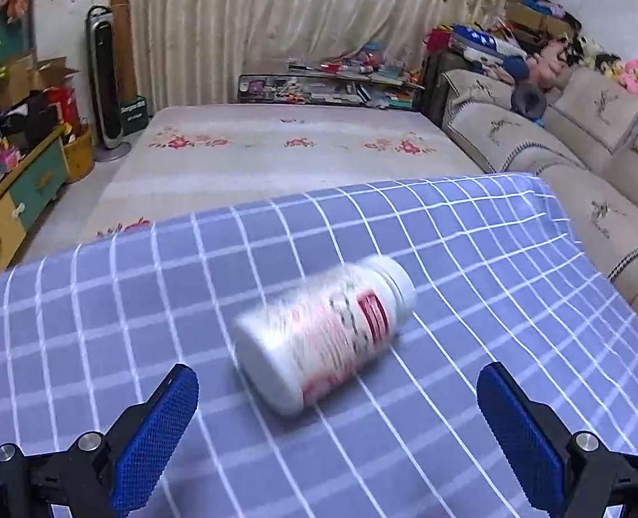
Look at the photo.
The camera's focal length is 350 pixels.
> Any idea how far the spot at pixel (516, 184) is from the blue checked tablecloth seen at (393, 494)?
29.1 cm
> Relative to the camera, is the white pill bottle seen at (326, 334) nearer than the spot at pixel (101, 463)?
No
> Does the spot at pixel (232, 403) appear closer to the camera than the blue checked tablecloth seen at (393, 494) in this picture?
No
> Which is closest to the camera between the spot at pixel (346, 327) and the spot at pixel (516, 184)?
The spot at pixel (346, 327)
